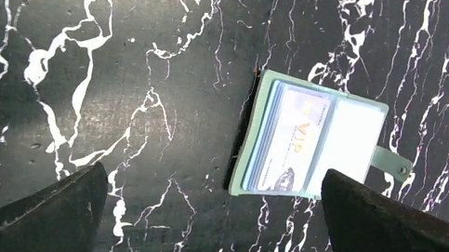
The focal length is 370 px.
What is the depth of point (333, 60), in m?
0.318
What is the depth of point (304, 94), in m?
0.296
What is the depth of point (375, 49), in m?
0.341
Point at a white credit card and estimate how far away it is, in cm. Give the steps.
Pixel: (304, 108)
Edges: (280, 191), (308, 91)
Apparent size = √((308 − 280)² + (191 − 91)²) = 104 px
Real size ≈ 8.9 cm
Depth = focal length × real size ÷ apparent size = 370 × 8.9 ÷ 104 = 31.7 cm
